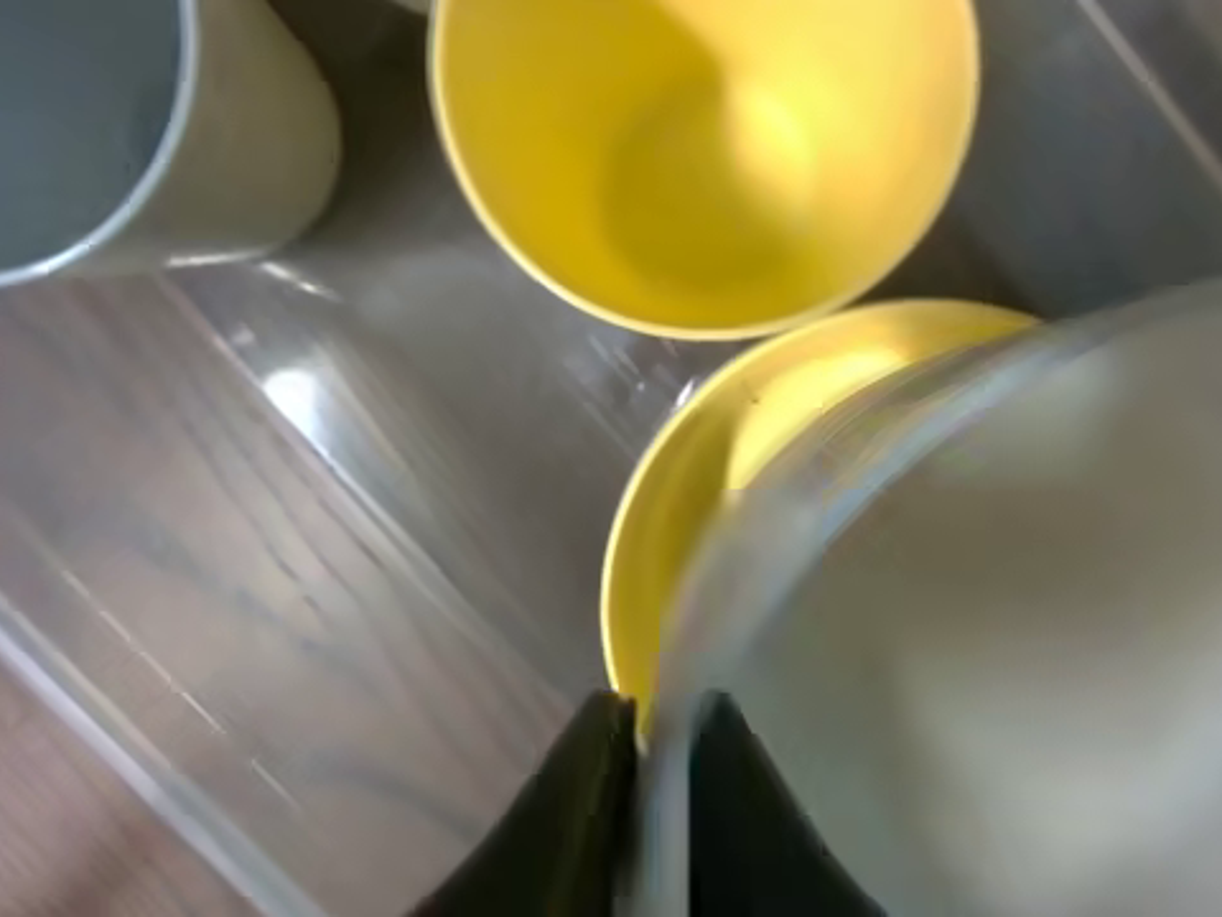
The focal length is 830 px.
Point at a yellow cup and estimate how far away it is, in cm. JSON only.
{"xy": [698, 154], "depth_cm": 19.5}
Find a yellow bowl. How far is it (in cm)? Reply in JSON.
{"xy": [724, 485], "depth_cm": 20.2}
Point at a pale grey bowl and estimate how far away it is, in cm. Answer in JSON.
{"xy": [1118, 612], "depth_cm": 13.5}
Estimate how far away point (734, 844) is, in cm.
6.1
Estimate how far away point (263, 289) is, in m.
0.22
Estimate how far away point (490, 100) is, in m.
0.13
